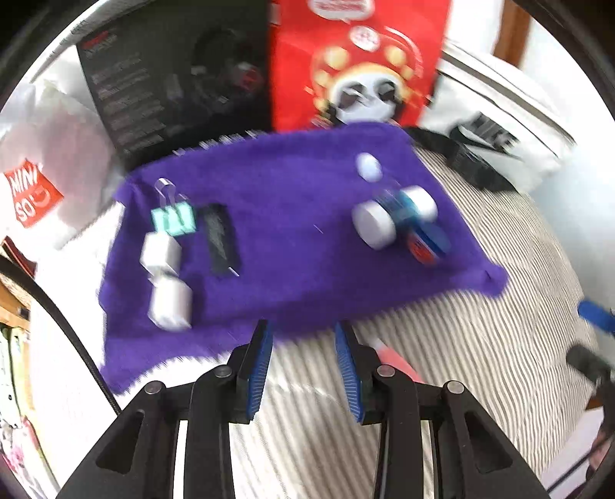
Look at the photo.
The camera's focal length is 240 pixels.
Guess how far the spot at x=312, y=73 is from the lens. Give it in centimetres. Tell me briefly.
The spot at x=312, y=73 sits about 20.0 centimeters away.

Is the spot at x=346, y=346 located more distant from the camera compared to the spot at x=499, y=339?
No.

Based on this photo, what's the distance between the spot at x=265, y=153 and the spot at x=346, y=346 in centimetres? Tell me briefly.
About 22.6 centimeters, straight-line.

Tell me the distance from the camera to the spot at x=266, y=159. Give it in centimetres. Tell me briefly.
The depth is 24.4 centimeters.

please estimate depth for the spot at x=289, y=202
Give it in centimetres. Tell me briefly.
It's about 22.4 centimeters away.

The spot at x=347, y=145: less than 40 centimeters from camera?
Yes.

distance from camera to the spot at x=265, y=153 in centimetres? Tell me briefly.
About 24.1 centimeters.

